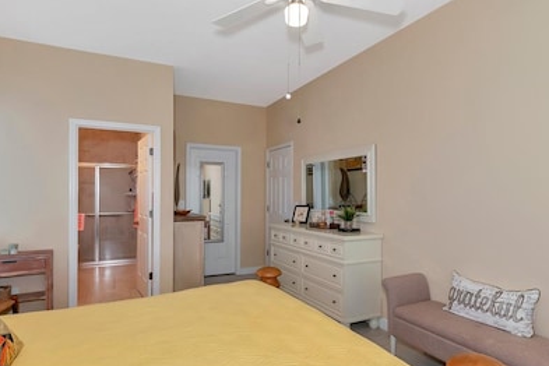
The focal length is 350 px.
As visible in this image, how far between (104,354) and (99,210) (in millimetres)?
5767

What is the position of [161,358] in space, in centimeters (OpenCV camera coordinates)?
(-41, 65, 126)

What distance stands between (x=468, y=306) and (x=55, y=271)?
12.0 feet

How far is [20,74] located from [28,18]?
2.07ft

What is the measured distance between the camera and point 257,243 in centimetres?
567

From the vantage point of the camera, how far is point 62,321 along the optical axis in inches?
65.8

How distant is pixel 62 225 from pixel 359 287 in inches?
116

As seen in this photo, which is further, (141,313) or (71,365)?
(141,313)

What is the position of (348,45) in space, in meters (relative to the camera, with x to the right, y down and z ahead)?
(0.73, -1.32, 3.49)

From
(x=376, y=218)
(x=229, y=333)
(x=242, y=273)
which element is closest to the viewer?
(x=229, y=333)

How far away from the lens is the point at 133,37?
131 inches

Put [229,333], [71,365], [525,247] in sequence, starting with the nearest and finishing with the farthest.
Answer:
[71,365], [229,333], [525,247]

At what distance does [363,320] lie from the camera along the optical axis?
10.8 ft

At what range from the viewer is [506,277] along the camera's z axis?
2242 mm

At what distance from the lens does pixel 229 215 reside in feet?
18.3

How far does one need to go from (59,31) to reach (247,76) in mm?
1921

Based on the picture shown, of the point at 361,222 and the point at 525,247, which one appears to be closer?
the point at 525,247

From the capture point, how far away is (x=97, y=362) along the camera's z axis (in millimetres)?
1246

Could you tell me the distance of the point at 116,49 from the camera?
11.8 feet

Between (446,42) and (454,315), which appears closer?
(454,315)

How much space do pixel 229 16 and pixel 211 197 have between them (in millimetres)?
3623

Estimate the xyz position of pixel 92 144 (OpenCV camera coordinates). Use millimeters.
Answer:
(-3244, -657, 6469)

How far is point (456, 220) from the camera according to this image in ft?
8.59
